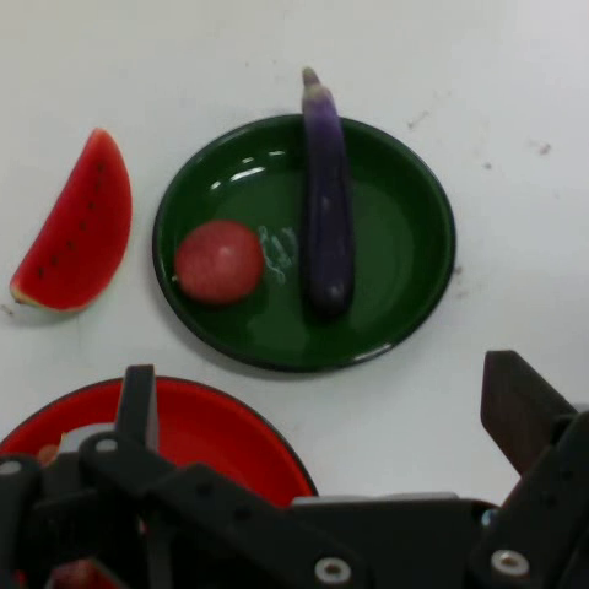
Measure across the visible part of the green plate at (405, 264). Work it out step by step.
Physical span ≈ 22.0 cm
Edges: (152, 243), (454, 243)
Span in the image = 454 − 152 = 302 px
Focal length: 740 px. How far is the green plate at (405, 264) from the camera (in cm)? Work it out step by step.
Distance from the camera = focal length × physical span ÷ span in the image = 740 × 22.0 ÷ 302 = 53.9 cm
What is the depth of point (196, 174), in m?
0.592
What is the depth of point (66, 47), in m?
0.712
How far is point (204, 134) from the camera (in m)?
0.640
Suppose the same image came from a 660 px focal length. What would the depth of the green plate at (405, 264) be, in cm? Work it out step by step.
Distance from the camera = focal length × physical span ÷ span in the image = 660 × 22.0 ÷ 302 = 48.1 cm
